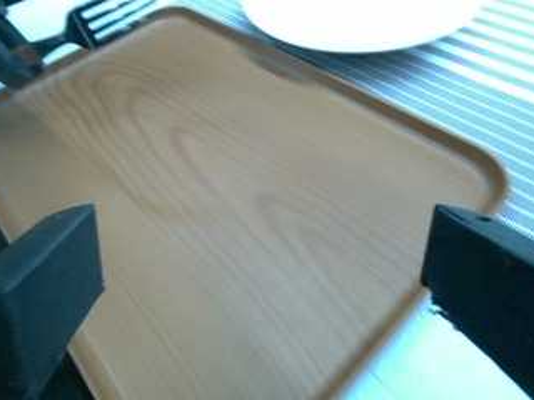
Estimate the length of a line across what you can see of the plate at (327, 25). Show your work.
Actual size ≈ 16.6 cm
Edge pixels: (259, 26), (461, 26)
Size in pixels = 461 - 259 = 202 px
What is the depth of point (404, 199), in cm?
22.9
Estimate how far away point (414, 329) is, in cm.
18.7
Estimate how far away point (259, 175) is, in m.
0.254
